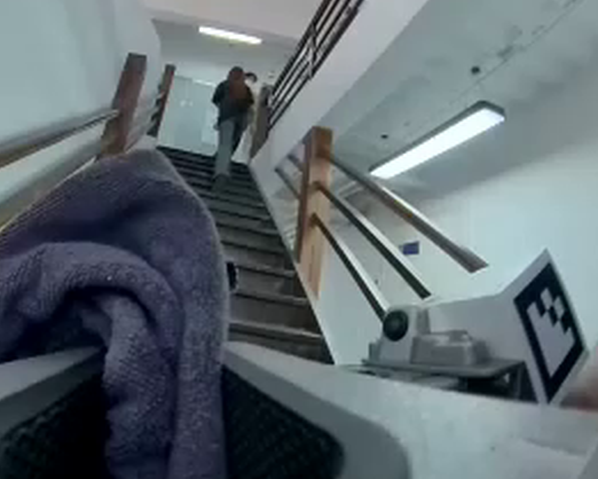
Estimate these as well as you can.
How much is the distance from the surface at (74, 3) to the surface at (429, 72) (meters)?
About 2.01 meters.
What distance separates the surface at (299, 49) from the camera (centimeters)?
Depth: 347 centimeters.
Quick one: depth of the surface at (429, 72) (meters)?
Estimated at 2.06 meters.
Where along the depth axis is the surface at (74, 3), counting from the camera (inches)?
It's about 37 inches away.
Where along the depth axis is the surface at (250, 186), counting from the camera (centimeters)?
That's 351 centimeters.
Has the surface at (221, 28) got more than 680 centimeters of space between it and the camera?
no
